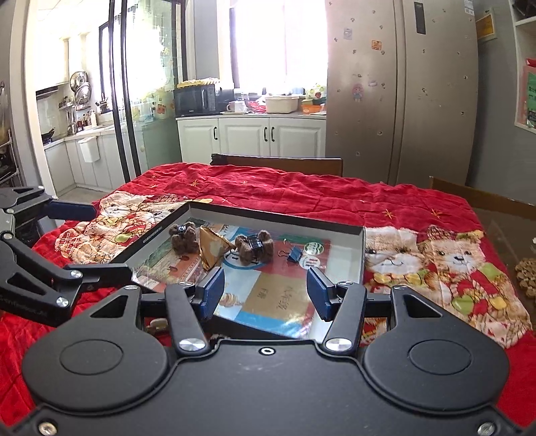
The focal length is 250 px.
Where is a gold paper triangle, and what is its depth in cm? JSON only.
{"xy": [213, 250], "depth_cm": 33.6}
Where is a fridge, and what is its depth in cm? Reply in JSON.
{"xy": [402, 91], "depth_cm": 107.1}
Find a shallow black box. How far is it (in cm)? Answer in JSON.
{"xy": [281, 221], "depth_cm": 40.0}
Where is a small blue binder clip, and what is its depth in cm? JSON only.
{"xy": [295, 255], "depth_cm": 35.1}
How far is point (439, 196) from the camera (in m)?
0.504
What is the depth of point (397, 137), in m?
1.191
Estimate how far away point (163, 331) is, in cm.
23.8
